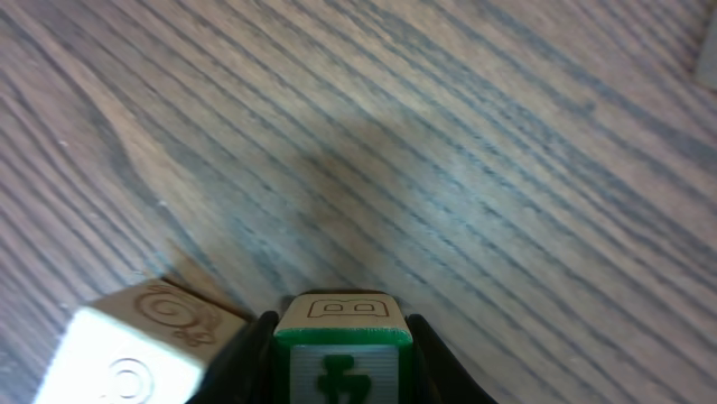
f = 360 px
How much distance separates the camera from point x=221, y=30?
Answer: 110 mm
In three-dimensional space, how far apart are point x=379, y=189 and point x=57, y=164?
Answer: 97 mm
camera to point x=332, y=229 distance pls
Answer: 109 mm
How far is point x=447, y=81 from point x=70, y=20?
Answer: 116 mm
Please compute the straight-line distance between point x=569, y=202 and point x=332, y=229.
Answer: 73 mm
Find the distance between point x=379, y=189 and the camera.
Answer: 110 mm
